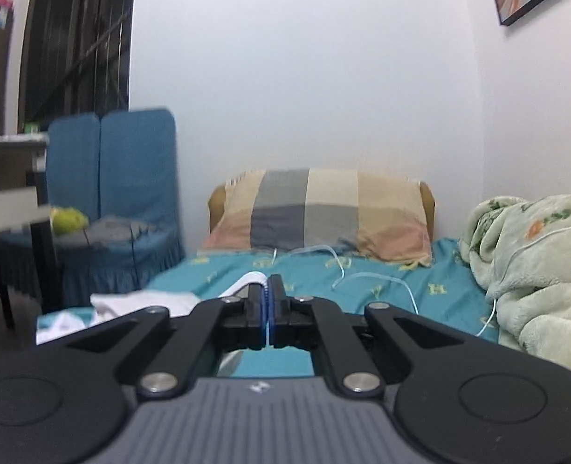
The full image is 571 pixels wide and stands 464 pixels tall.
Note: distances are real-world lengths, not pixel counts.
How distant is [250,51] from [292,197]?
0.66 meters

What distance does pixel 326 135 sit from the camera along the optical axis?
1311mm

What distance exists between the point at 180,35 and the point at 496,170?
144.6 cm

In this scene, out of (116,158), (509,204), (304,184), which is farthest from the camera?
(116,158)

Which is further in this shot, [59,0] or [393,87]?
[59,0]

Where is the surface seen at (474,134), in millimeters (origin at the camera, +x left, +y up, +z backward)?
(-786, 379, -1235)

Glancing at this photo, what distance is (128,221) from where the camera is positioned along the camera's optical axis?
1285mm

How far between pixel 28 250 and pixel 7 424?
1.30m

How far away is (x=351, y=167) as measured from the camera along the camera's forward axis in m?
1.32

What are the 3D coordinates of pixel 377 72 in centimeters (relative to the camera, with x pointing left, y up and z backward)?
(-37.6, 62.4, -123.9)

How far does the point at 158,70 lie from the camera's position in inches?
53.18

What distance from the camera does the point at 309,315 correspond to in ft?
0.33

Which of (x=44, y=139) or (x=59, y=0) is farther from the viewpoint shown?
(x=59, y=0)

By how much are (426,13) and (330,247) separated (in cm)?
106.4

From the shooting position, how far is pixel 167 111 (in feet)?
4.50

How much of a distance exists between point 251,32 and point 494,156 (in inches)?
43.74

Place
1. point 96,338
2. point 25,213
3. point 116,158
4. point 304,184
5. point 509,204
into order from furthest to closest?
point 116,158, point 304,184, point 509,204, point 25,213, point 96,338

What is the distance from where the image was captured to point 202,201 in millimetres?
1430

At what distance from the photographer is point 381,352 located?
0.08m

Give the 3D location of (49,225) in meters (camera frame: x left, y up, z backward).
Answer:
(0.631, 0.005, -0.778)

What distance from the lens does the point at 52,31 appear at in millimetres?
1452

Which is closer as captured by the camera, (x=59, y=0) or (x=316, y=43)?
(x=316, y=43)

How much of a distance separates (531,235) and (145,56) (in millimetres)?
1586
